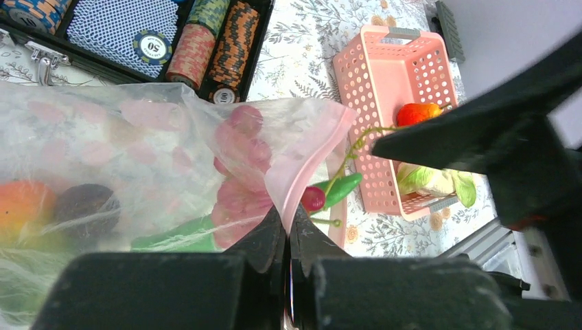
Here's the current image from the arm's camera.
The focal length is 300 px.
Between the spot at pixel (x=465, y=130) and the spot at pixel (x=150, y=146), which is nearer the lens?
the spot at pixel (x=465, y=130)
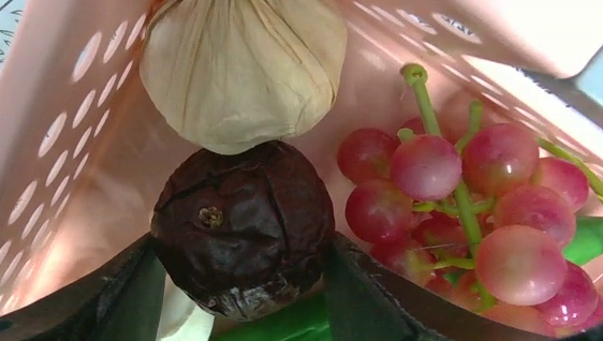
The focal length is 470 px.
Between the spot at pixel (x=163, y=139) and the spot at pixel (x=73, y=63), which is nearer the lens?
the spot at pixel (x=73, y=63)
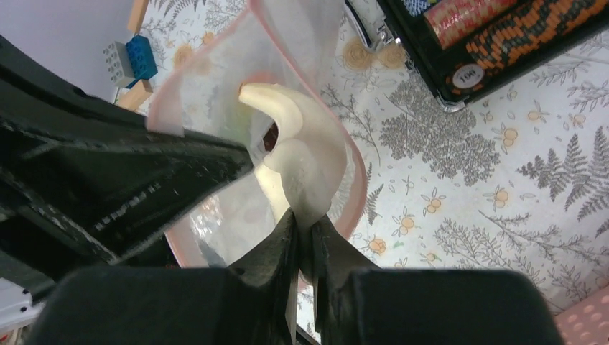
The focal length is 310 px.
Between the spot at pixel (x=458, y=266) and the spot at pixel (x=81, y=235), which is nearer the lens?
the spot at pixel (x=81, y=235)
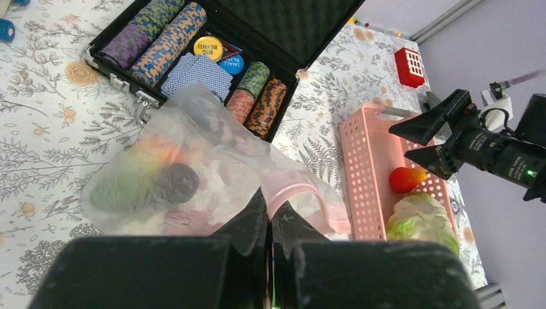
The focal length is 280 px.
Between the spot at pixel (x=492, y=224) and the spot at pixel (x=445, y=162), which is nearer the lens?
the spot at pixel (x=445, y=162)
